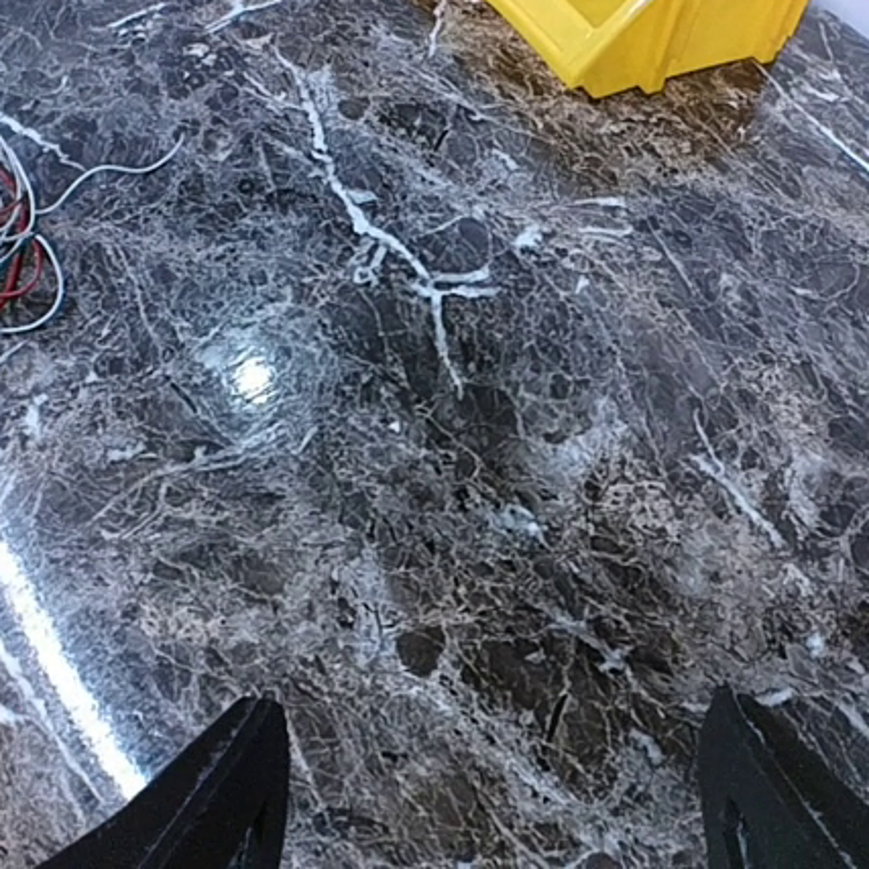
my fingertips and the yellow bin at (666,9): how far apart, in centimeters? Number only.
30.1
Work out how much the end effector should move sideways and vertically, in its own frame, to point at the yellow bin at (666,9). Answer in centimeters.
7.8 to the right, 12.0 up
